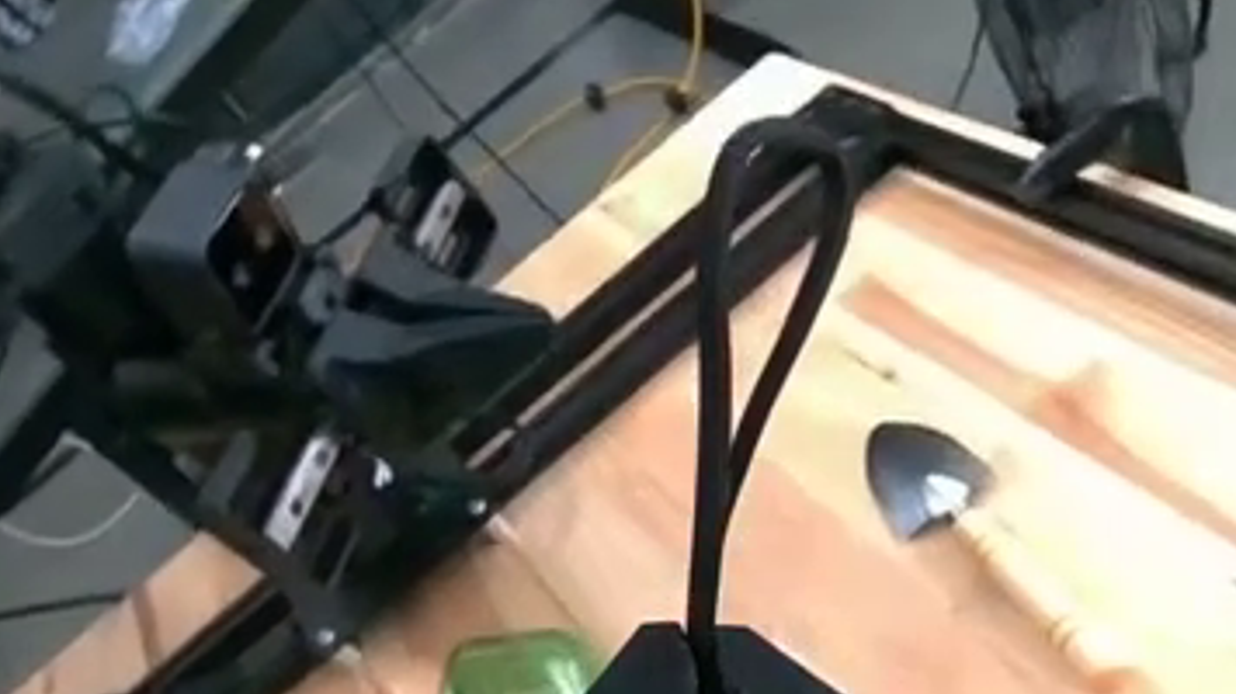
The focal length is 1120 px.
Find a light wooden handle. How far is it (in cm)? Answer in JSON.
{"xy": [1095, 647], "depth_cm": 42.4}
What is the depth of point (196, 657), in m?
0.659
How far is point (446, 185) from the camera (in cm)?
46.3
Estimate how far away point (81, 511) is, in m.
2.750
